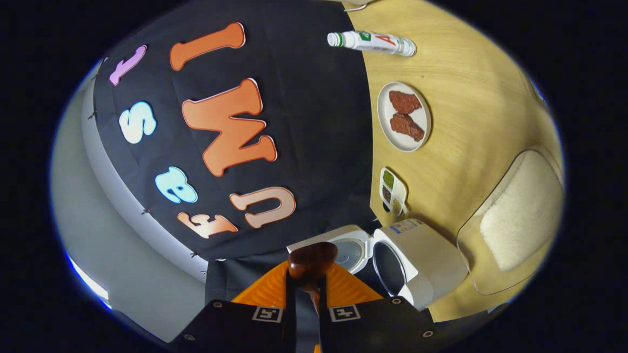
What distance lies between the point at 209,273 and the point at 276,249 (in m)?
0.661

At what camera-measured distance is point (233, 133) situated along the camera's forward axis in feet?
1.966

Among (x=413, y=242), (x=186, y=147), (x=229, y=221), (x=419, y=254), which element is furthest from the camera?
(x=229, y=221)

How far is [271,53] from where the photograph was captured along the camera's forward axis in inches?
17.96

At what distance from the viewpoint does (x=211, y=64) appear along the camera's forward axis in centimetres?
41.6

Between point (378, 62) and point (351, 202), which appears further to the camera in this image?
point (351, 202)

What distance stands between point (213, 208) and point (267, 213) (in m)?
0.301

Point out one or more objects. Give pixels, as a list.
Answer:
- tabletop (476,115)

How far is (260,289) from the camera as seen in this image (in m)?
0.082

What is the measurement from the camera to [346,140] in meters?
0.741

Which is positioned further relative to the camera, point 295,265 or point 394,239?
point 394,239

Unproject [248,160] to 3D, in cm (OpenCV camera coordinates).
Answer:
(-26.9, -7.7, 68.4)

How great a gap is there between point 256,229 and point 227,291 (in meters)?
0.609

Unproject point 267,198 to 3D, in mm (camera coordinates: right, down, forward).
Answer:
(-232, 123, 835)

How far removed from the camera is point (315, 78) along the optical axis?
1.816 ft

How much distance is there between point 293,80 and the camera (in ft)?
1.778

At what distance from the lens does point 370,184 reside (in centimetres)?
94.9

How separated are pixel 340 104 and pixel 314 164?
0.323 meters
